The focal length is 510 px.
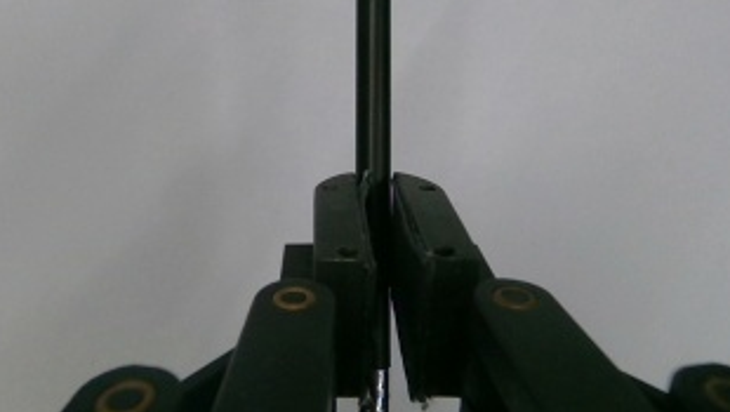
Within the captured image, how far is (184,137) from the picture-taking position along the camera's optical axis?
6.56 inches

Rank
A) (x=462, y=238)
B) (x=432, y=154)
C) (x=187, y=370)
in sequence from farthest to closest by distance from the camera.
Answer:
(x=432, y=154) > (x=187, y=370) > (x=462, y=238)

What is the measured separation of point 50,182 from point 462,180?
0.14 m

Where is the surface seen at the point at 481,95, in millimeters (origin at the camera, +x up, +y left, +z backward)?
(38, -40, -179)

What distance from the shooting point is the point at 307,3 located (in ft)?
0.59

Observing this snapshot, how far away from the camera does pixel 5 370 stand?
146mm

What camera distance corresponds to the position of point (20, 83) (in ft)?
0.54

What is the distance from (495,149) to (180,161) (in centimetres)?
10.6

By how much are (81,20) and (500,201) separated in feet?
0.53

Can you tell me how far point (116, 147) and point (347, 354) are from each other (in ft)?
0.41

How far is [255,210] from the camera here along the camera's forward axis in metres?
0.16

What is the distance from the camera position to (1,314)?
14.9 centimetres

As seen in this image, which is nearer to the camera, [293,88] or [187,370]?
[187,370]

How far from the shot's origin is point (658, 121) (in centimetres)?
18.2

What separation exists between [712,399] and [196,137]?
15.0cm

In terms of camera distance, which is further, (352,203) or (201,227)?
(201,227)

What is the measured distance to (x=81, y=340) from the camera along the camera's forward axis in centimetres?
15.0

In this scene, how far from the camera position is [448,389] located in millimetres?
80

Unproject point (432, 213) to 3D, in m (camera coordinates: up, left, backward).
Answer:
(-0.001, -0.011, -0.089)

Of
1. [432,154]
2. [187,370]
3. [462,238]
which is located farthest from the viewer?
[432,154]

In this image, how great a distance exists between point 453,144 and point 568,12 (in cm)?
6.8

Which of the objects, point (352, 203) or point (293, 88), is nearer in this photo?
point (352, 203)

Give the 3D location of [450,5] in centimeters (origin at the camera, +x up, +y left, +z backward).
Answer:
(7.3, -3.1, -18.5)
